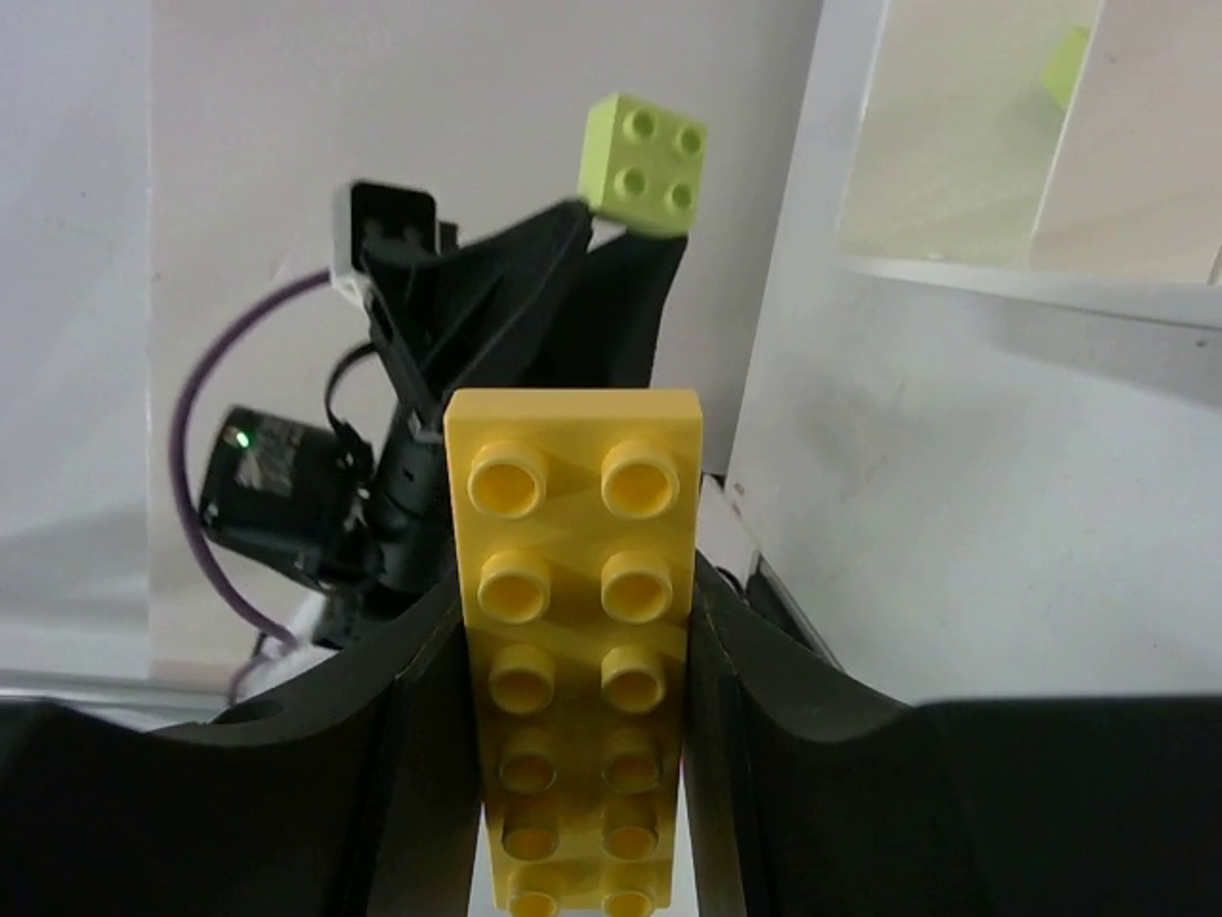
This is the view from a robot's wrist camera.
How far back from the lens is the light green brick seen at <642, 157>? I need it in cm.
Close to 21.0 centimetres.

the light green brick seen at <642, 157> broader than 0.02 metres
Yes

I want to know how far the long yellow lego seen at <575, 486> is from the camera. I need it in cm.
Depth: 9.7 centimetres.

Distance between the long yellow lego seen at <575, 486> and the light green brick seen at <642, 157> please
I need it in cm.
It's about 14.4 centimetres.

